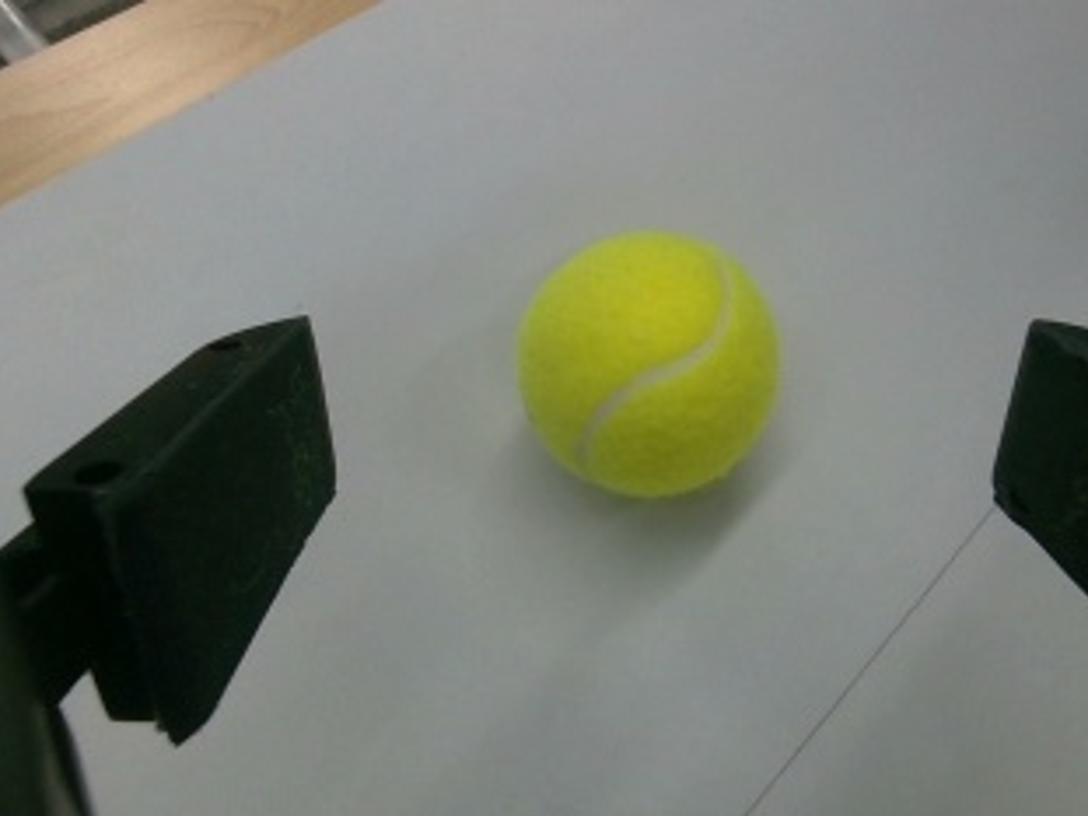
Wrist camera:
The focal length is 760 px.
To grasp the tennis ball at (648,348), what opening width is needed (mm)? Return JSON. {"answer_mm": 61}
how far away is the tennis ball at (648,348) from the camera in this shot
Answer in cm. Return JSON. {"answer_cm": 16.5}
